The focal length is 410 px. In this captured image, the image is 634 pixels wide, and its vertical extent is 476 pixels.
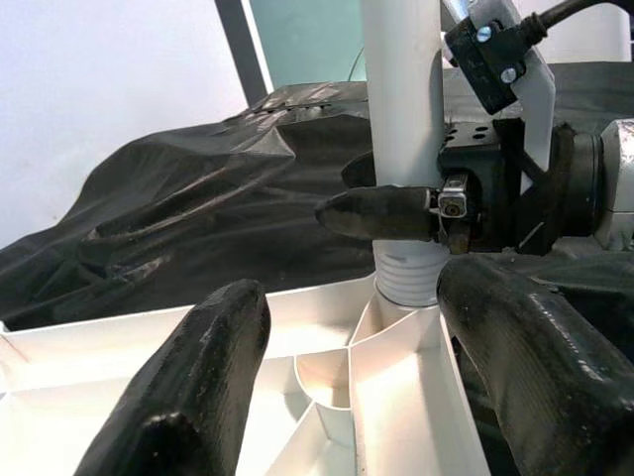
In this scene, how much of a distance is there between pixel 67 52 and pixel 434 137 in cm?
53.4

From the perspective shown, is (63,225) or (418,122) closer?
(418,122)

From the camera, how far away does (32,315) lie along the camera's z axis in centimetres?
33.9

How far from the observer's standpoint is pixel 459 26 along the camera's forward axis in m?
0.167

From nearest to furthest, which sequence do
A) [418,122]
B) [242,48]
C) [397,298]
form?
[418,122], [397,298], [242,48]

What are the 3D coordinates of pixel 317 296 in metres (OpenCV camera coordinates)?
(-0.003, 0.034, 0.267)

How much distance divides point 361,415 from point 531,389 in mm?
152

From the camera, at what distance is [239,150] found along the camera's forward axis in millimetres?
496

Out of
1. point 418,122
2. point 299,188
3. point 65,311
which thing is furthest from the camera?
point 299,188

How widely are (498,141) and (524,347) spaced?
13.9 cm

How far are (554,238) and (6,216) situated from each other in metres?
0.566

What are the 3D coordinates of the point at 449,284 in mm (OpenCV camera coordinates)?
(31, 10, 100)

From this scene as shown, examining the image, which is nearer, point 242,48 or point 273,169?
point 273,169

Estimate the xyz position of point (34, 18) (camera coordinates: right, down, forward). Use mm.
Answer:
(-347, -275, 478)

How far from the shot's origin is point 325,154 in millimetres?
463

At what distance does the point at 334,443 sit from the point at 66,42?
1.902ft

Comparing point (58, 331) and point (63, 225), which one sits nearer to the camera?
point (58, 331)

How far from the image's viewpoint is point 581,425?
0.186 ft

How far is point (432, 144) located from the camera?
198mm

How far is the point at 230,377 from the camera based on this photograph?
0.072m

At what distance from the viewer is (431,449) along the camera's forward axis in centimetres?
19.0

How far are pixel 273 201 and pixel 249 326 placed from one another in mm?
338

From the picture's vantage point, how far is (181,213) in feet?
1.411
